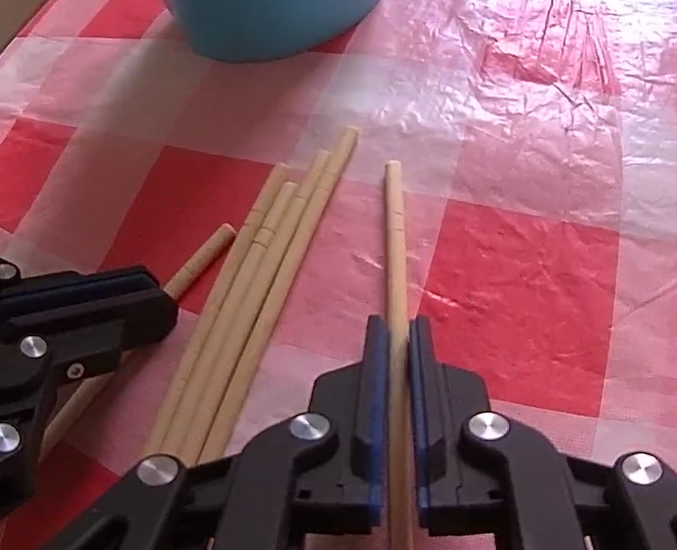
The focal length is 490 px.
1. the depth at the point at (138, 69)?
20.1 centimetres
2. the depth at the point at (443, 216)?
14.4 centimetres
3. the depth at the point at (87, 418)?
13.9 centimetres
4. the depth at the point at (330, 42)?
18.4 centimetres
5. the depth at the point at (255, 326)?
14.1 centimetres
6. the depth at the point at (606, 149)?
14.0 centimetres
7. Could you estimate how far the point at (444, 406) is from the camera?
9.0 centimetres
